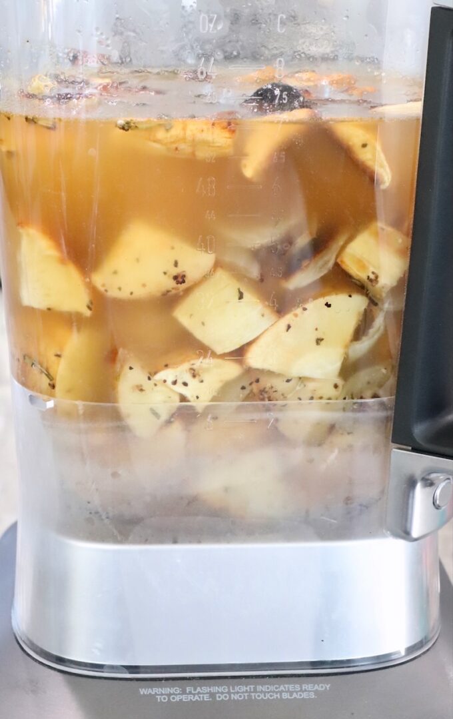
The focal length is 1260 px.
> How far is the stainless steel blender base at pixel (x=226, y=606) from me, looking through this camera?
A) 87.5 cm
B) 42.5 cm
B) 42.5 cm
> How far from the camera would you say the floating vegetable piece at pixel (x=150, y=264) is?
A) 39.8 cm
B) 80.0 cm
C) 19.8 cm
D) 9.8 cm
A) 39.8 cm
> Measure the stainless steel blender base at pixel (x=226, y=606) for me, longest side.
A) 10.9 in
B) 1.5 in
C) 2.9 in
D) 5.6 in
D) 5.6 in
